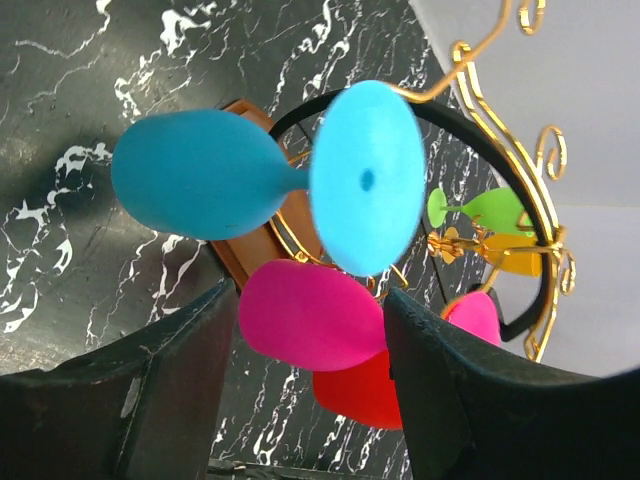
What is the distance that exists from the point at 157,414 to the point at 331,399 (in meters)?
0.30

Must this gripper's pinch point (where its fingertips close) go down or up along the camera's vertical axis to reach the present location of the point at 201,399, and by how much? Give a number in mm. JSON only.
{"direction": "down", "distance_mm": 24}

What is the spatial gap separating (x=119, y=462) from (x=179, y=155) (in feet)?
0.54

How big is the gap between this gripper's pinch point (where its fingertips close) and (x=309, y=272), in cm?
13.6

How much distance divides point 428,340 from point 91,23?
1.145ft

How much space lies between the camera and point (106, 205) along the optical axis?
0.32 metres

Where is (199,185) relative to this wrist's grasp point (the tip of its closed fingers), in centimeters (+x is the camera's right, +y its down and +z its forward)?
(-5.6, -4.8, 4.9)

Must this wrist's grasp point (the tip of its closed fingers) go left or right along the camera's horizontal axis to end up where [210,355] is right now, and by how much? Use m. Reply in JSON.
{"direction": "left", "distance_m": 0.028}

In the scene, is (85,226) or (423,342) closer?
(423,342)

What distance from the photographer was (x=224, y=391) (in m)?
0.43

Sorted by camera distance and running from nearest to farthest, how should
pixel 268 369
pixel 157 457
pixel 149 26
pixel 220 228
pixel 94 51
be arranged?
pixel 157 457, pixel 220 228, pixel 94 51, pixel 149 26, pixel 268 369

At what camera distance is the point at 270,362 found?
1.551 feet

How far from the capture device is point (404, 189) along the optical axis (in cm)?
17.2

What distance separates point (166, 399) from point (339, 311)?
0.18 m

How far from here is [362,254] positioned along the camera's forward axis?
0.499ft

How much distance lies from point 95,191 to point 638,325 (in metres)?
0.95

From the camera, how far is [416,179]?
0.575ft

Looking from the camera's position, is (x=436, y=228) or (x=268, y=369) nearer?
(x=268, y=369)

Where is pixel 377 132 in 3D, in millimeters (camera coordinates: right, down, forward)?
(25, -43, 152)

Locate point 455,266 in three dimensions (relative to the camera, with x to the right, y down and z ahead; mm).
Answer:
(301, 50, 826)

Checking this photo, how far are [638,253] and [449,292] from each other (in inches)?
16.44

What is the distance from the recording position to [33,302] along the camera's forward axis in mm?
292

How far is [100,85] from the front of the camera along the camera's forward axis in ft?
1.02

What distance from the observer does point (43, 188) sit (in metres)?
0.29

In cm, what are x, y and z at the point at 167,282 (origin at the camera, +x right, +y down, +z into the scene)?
(-13.7, 3.8, 36.8)

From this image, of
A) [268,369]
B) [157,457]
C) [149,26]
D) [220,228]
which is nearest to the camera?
[157,457]

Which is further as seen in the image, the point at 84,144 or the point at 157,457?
the point at 84,144
